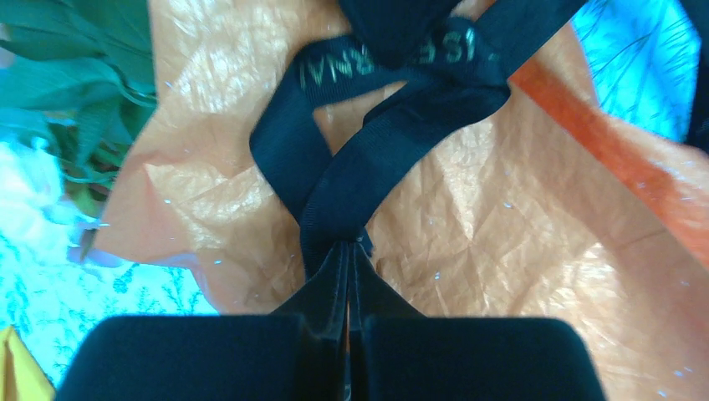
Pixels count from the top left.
<question>Estimate the extra distance from the camera to the surface at column 443, row 131 compared with the surface at column 427, row 322.</question>
<answer>About 4.0 inches further away.</answer>
<question>Guess how far the surface at column 375, row 127 is from the lens.</question>
<answer>Estimated at 5.4 inches.</answer>
<question>Looking at this photo, what's the depth of the surface at column 232, row 337?</question>
<answer>I'd estimate 1.3 inches.</answer>
<question>Tell me the distance from the viewpoint to the surface at column 245, row 303.</question>
<answer>About 6.3 inches from the camera.</answer>
<question>how far away is the surface at column 140, row 141 from the camera in this shot</question>
<answer>The surface at column 140, row 141 sits about 5.4 inches away.</answer>
<question>Can you tell how far the surface at column 537, row 239 is from the camera?</question>
<answer>Looks like 5.3 inches.</answer>
